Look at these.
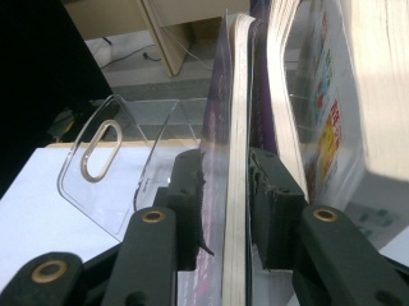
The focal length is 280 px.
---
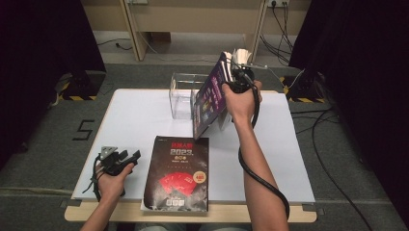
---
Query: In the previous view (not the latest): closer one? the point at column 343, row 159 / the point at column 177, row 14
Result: Of the point at column 343, row 159 and the point at column 177, row 14, the shallower in depth is the point at column 343, row 159.
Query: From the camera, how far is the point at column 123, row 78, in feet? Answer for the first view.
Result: The point at column 123, row 78 appears at a camera distance of 6.4ft.
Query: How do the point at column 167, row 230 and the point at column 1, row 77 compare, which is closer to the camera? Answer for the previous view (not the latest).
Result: Weighing the point at column 167, row 230 against the point at column 1, row 77 for camera distance, the nearer is the point at column 167, row 230.
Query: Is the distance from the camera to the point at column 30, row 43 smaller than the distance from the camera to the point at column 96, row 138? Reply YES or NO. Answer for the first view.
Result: NO
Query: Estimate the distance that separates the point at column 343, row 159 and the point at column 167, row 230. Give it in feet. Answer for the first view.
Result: Between the point at column 343, row 159 and the point at column 167, row 230, the distance is 0.2ft.
